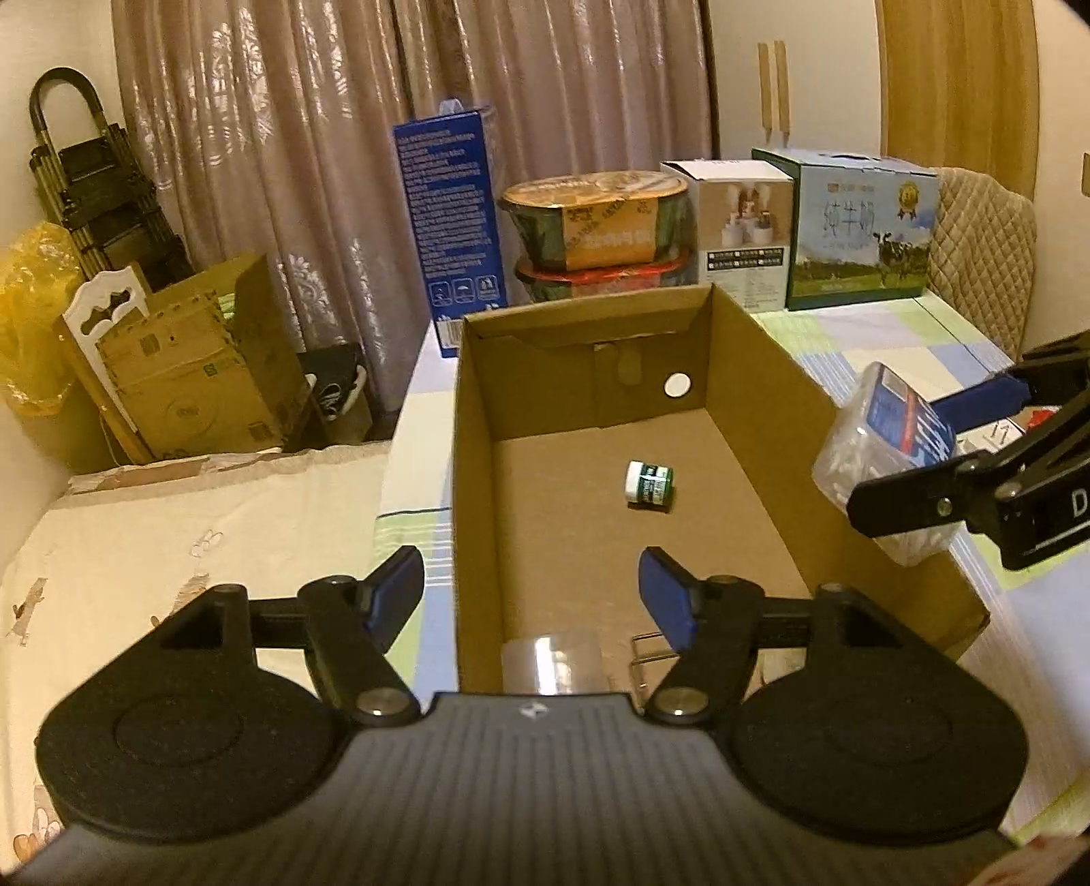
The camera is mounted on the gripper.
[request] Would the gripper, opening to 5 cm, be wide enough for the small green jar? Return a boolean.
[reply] True
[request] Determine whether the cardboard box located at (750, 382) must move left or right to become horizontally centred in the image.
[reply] Left.
